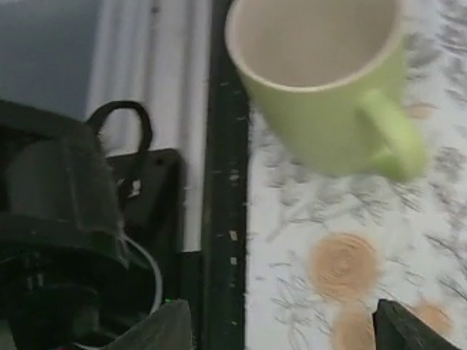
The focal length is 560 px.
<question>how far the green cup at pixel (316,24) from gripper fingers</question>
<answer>about 0.189 m</answer>
